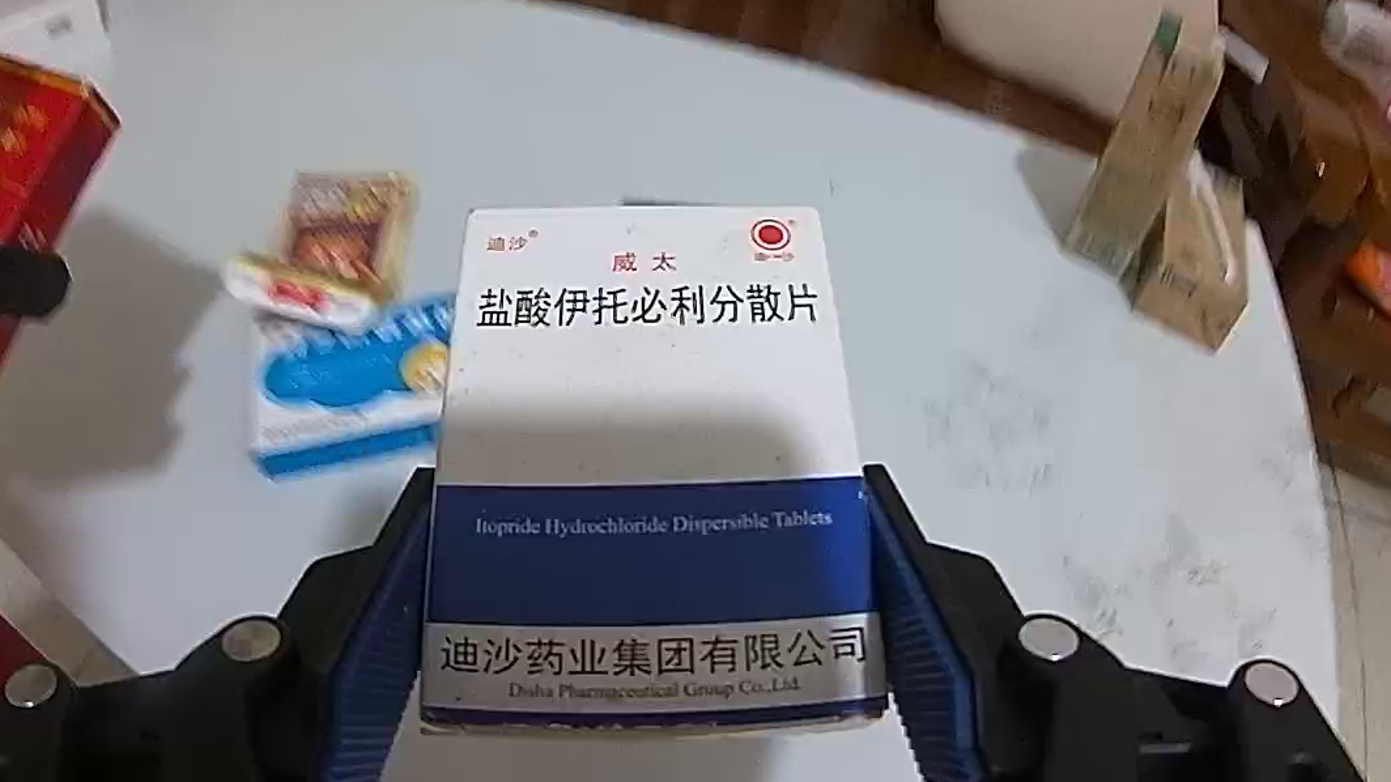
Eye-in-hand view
**Question:** How wide does the hand have to open to take the white box near <651, 547>?
A. 4.0 cm
B. 5.8 cm
C. 2.7 cm
**Answer:** B

**Question:** Which is at less depth: the red box near <18, 140> or the white box near <651, 547>?
A. the red box
B. the white box
**Answer:** B

